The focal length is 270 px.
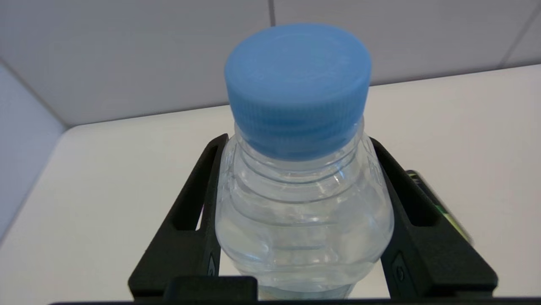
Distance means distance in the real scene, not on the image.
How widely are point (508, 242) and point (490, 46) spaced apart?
1.102ft

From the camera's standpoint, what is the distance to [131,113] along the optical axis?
0.50m

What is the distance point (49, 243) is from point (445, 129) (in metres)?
0.60

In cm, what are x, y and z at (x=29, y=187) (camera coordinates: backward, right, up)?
(-42.4, -38.5, -4.9)

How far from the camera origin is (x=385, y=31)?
1.382ft

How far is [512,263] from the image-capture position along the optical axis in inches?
11.60

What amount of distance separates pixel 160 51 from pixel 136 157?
17.3 centimetres

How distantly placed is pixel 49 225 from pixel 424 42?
0.63 metres

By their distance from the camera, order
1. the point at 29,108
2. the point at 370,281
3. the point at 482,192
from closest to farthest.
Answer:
the point at 370,281 < the point at 482,192 < the point at 29,108

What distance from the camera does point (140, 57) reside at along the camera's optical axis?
41.8cm

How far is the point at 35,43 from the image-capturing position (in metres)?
0.39

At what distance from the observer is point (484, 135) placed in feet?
1.34

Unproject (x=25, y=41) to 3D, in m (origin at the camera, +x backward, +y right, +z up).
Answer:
(-0.383, -0.352, 0.162)

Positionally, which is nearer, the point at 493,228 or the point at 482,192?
the point at 493,228

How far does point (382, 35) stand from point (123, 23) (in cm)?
38.3

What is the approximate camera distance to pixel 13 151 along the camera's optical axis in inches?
15.93

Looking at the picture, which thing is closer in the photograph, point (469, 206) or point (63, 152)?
point (469, 206)

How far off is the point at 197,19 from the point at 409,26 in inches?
12.53

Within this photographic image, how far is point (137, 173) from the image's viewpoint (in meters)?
0.42

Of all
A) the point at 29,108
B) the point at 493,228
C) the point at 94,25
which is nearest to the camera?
the point at 493,228

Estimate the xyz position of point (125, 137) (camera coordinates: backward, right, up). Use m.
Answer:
(-0.480, -0.263, 0.034)

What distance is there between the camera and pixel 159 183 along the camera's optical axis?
40.9 cm

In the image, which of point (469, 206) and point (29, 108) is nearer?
point (469, 206)
